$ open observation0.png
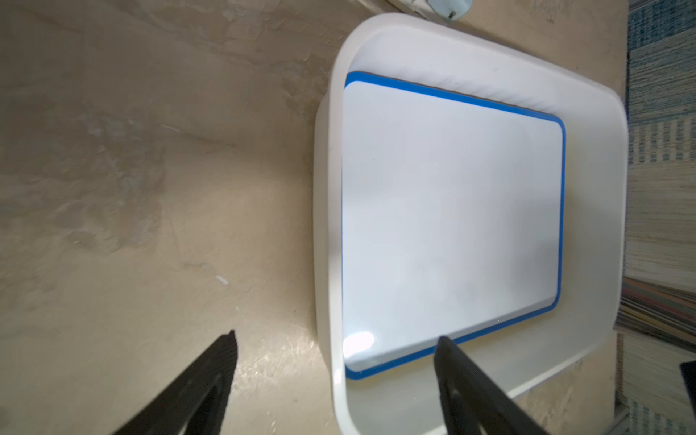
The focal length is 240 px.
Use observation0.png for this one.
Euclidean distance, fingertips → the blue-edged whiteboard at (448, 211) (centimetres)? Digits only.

17.4

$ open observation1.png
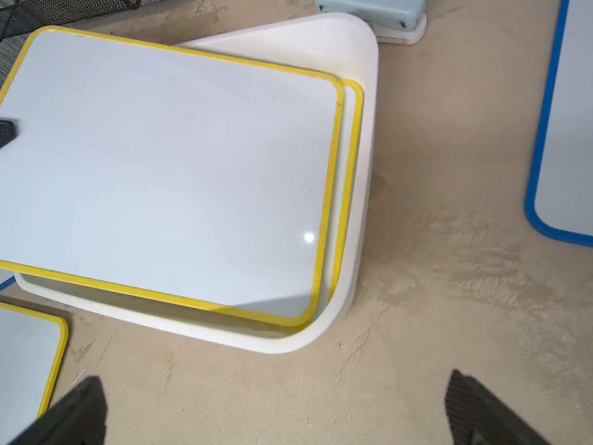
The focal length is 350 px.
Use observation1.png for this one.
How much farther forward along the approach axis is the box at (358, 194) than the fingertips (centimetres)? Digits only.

14.5

